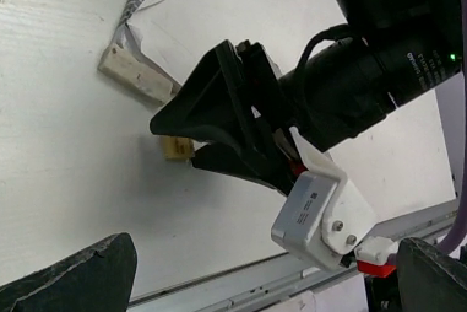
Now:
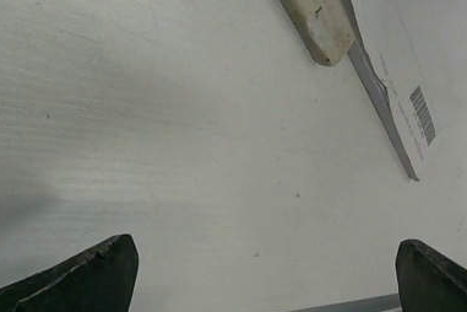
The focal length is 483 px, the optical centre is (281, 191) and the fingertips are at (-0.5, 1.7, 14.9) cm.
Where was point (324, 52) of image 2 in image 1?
[155, 97]
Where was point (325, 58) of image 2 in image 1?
[158, 101]
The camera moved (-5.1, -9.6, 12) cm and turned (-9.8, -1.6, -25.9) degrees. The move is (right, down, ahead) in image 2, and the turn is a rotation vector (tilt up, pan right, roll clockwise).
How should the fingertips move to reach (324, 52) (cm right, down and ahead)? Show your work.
Match in image 1: (155, 97)
Lens distortion: small
Without the rotation = (155, 97) rotated by (9.8, 1.6, 25.9) degrees = (237, -35)
Shift in x = 237 − 324 = -87 px
Pixels from centre = 237 − 281 = -44 px
Depth = (focal length × move right − pixels from centre × move ahead) / shift = (483 × (-5.1) − (-44) × 12) / (-87) = (-2463.3 − (-528)) / (-87) = -1935.3 / (-87) = 22.2 cm
Right of the camera = (x − centre x) × depth / focal length = (324 − 281) × 22.2 / 483 = 2.0 cm
Down from the camera = (y − centre y) × depth / focal length = (52 − 191) × 22.2 / 483 = -6.4 cm
From the fingertips = (right, down, depth) − fingertips = (2.0, -6.4, 22.2) − (-0.5, 1.7, 14.9) = (2.5, -8.1, 7.3) cm
Would the fingertips close on that exact spot? no
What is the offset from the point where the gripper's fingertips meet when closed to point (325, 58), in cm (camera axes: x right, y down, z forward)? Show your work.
Match in image 1: (158, 101)
Lens distortion: small
Without the rotation = (158, 101) rotated by (9.8, 1.6, 25.9) degrees = (238, -30)
Shift in y = -30 − 58 = -88 px
Pixels from centre = -30 − 191 = -221 px
Depth = (focal length × move down − pixels from centre × move ahead) / shift = (483 × (-9.6) − (-221) × 12) / (-88) = (-4636.8 − (-2652)) / (-88) = -1984.8 / (-88) = 22.6 cm
Right of the camera = (x − centre x) × depth / focal length = (325 − 281) × 22.6 / 483 = 2.1 cm
Down from the camera = (y − centre y) × depth / focal length = (58 − 191) × 22.6 / 483 = -6.2 cm
From the fingertips = (right, down, depth) − fingertips = (2.1, -6.2, 22.6) − (-0.5, 1.7, 14.9) = (2.6, -7.9, 7.7) cm
Would the fingertips close on that exact spot? no
